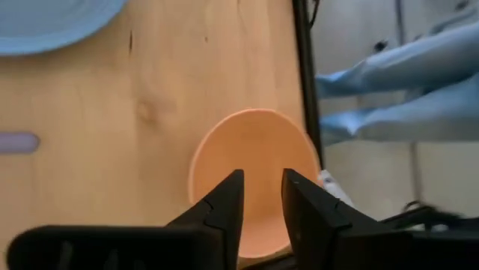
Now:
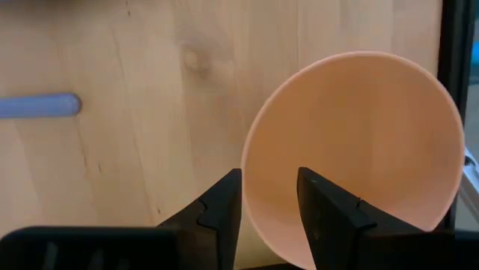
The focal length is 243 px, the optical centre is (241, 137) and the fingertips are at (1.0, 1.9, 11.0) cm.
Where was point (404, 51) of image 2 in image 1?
[283, 111]
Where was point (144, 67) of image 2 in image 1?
[103, 115]
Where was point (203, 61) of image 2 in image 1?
[153, 113]
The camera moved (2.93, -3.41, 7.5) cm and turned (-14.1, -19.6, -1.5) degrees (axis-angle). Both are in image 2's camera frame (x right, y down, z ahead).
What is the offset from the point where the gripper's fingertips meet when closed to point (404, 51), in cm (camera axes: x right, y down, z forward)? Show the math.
In image 1: (283, 111)
Lens distortion: small, but the shift is too small to rely on once the turn is undone
Estimated depth ≈ 22.1 cm
Right of the camera ≈ 15.0 cm
Down from the camera ≈ -7.9 cm
From the fingertips = (right, down, depth) − fingertips = (15.0, -7.9, 22.1) − (1.0, 1.9, 11.0) = (14.0, -9.8, 11.1) cm
Is that point where the fingertips would close? no
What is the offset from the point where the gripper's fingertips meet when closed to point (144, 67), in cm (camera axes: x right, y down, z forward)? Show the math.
In image 1: (103, 115)
Lens distortion: small
With the camera's turn undone = (103, 115) rotated by (14.1, 19.6, 1.5) degrees = (196, 56)
Shift in x = 196 − 144 = 52 px
Pixels from centre = 196 − 241 = -45 px
Depth = (focal length × move right − pixels from centre × move ahead) ÷ shift = (243 × 2.93 − (-45) × 7.5) ÷ 52 = (711.99 − (-337.5)) ÷ 52 = 1049.49 ÷ 52 = 20.2 cm
Right of the camera = (x − centre x) × depth ÷ focal length = (144 − 241) × 20.2 ÷ 243 = -8.1 cm
Down from the camera = (y − centre y) × depth ÷ focal length = (67 − 137) × 20.2 ÷ 243 = -5.8 cm
From the fingertips = (right, down, depth) − fingertips = (-8.1, -5.8, 20.2) − (1.0, 1.9, 11.0) = (-9.1, -7.7, 9.2) cm
Is that point where the fingertips would close? no
